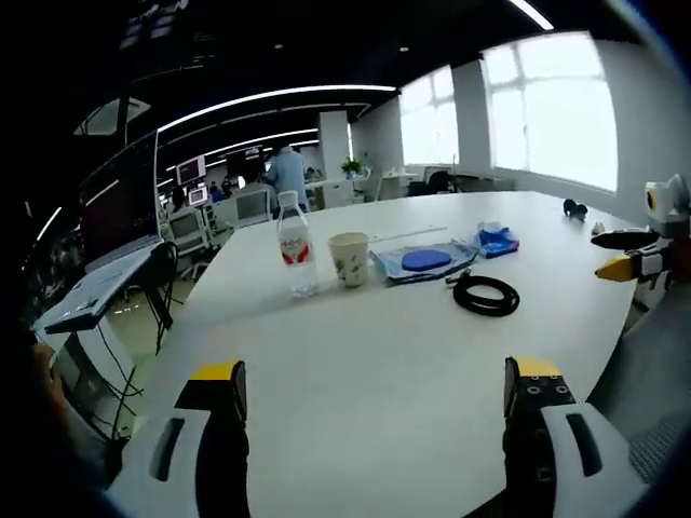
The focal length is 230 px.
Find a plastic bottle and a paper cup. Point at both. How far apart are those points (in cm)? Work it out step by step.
Plastic bottle: pixel (294, 229), depth ≈ 34.0 cm
Paper cup: pixel (349, 247), depth ≈ 36.5 cm
Gap in the image plane ≈ 8.9 cm
Depth gap = 36.5 − 34.0 = 2.5 cm
Total distance = √(gap in the image plane² + depth gap²) = √(8.9² + 2.5²) = 9.2 cm
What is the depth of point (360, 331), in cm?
29.4
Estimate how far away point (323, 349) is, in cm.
26.9
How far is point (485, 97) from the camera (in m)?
2.084
